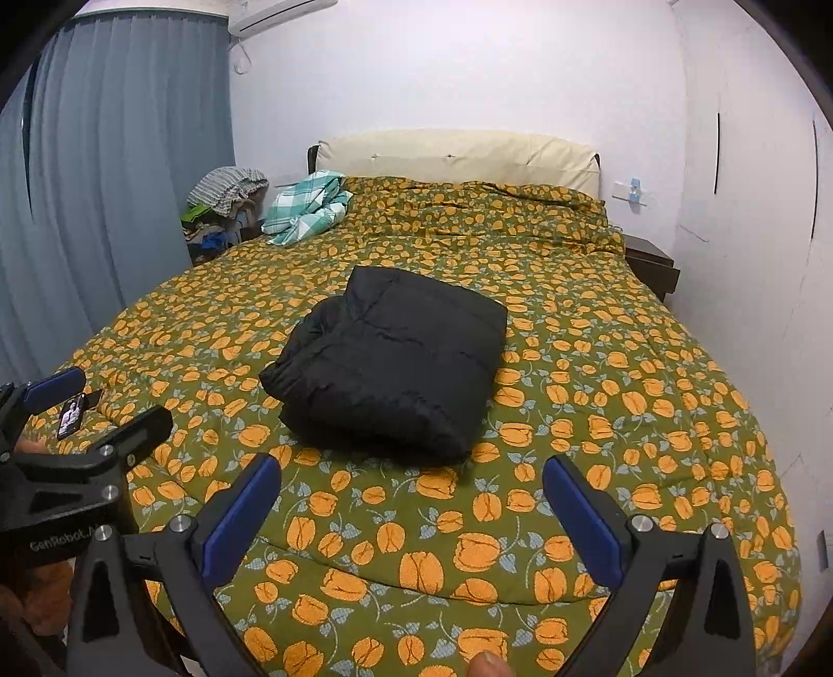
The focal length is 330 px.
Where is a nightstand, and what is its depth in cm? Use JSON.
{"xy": [651, 263], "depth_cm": 116.5}
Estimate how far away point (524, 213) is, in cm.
126.8
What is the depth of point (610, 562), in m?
0.064
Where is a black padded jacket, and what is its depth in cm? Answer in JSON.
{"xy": [391, 364], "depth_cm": 40.7}
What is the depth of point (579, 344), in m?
0.580
